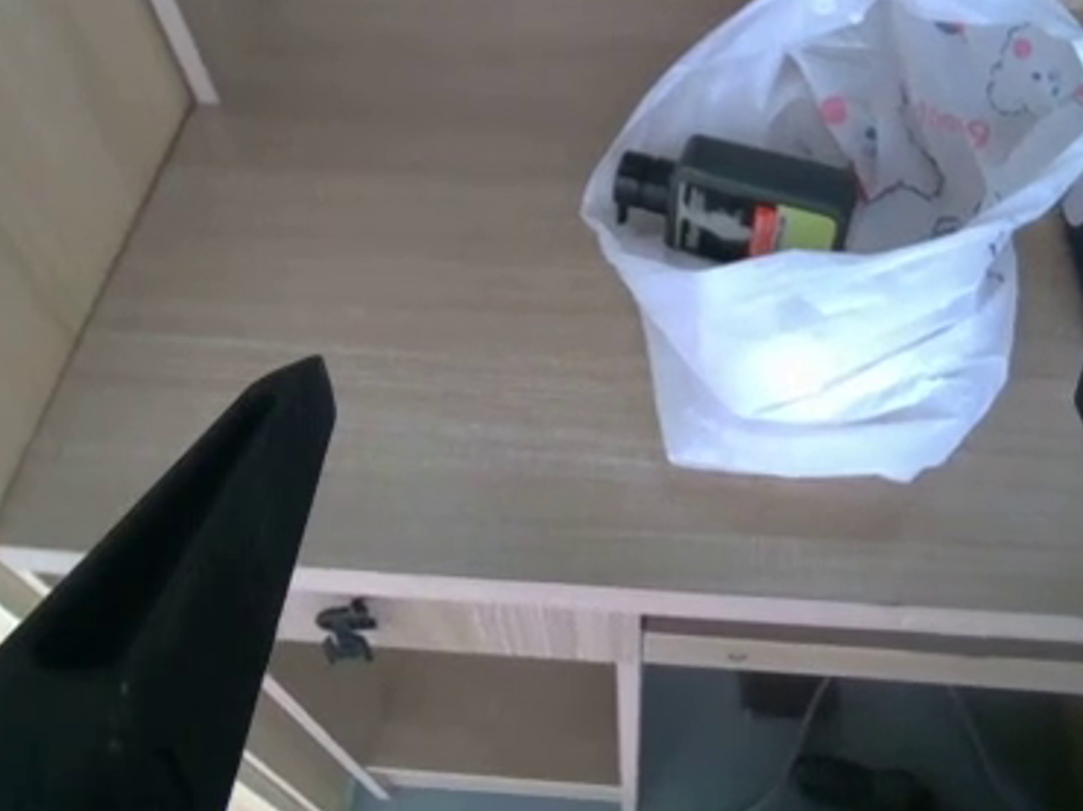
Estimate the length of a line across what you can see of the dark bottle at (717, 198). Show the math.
Real size ≈ 12.6 cm
Opposite edges: (616, 176), (847, 228)
Size in pixels = √((847 - 616)² + (228 - 176)²) = 237 px
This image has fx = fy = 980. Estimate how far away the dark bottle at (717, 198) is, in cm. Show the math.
Depth = focal length · real size / size in pixels = 980 · 12.6 / 237 = 52.1 cm
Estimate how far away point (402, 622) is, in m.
0.512
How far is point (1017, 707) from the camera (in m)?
1.094
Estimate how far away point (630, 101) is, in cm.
62.5
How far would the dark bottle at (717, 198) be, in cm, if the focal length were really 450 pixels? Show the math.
Depth = focal length · real size / size in pixels = 450 · 12.6 / 237 = 23.9 cm
